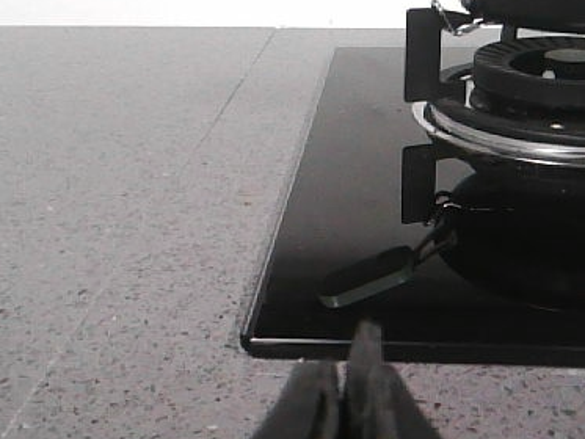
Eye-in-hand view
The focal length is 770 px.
The spot at pixel (27, 320) has a depth from the camera of 10.9 inches.
Between the spot at pixel (93, 257) and the spot at pixel (532, 369), the more distant from the lens is the spot at pixel (93, 257).
The spot at pixel (170, 339) lies at roughly 10.2 inches from the camera.
Along the camera's viewing axis, the spot at pixel (444, 366) is 9.3 inches out.
From the viewpoint of this photo, the spot at pixel (8, 378) is 9.7 inches away.
The distance from the spot at pixel (8, 378) to the spot at pixel (27, 320) is 1.3 inches.
The range from the camera to the spot at pixel (427, 381) is 9.1 inches.
The actual distance between the spot at pixel (93, 257) and the spot at pixel (444, 366) is close to 6.1 inches.
